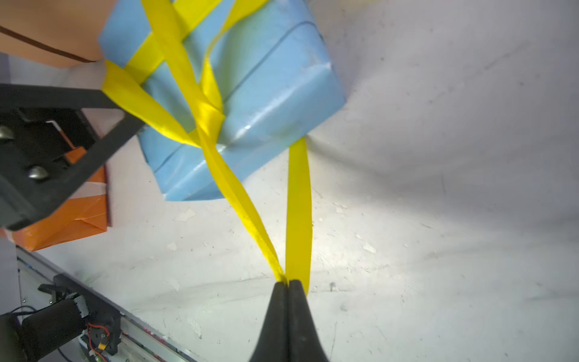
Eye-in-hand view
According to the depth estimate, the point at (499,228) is 0.13 m from the camera.
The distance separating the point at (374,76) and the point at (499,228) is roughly 0.13 m.
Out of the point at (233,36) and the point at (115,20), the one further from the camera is the point at (115,20).
